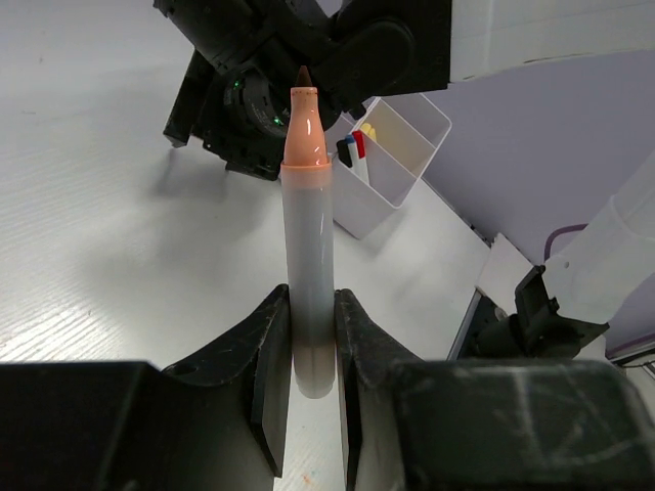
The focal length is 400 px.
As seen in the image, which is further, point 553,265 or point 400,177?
point 400,177

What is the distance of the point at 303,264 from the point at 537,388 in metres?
0.087

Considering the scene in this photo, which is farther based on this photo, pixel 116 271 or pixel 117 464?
pixel 116 271

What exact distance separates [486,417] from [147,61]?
541 mm

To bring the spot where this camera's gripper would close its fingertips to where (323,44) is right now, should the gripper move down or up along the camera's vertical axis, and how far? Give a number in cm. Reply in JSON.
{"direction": "up", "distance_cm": 13.2}

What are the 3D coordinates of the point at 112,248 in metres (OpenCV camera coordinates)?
(-0.175, -0.003, 0.319)

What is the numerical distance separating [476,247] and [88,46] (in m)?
0.590

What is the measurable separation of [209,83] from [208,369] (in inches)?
12.52

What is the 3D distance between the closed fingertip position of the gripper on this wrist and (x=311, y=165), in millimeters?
58

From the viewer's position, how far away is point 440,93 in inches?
26.04

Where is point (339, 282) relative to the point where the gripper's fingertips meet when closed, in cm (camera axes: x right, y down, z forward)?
(1.5, 1.8, 28.9)

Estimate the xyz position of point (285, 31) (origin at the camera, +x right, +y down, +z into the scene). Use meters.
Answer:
(-0.026, -0.126, 0.228)

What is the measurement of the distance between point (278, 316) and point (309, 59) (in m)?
0.178

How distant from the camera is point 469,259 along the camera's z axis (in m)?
0.623

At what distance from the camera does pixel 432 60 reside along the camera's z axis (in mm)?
225

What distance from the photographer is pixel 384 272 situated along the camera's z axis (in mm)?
490

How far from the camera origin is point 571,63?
561 mm

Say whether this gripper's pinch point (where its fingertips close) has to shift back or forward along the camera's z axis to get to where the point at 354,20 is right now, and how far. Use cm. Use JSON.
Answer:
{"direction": "forward", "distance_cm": 6.6}

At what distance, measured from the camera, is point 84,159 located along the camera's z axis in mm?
349

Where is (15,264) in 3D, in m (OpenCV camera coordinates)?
(-0.218, 0.009, 0.274)

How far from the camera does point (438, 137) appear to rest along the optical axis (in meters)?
0.517

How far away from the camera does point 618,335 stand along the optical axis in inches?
27.41

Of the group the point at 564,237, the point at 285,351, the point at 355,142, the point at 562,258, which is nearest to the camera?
the point at 285,351

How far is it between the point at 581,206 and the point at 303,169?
673 millimetres

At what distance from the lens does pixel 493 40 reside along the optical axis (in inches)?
8.62

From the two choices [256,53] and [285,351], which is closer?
[285,351]

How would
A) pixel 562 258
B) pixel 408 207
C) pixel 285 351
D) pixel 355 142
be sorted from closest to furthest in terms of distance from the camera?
pixel 285 351, pixel 562 258, pixel 355 142, pixel 408 207
